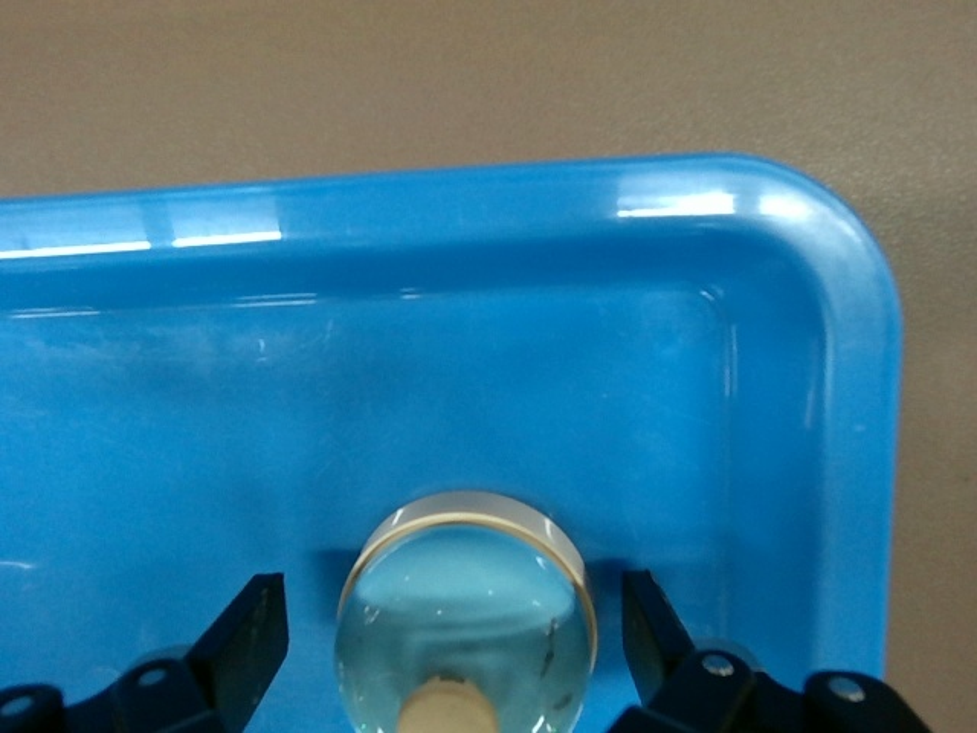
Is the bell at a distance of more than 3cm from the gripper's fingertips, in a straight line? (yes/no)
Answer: yes
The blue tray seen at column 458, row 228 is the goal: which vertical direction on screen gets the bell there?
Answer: up
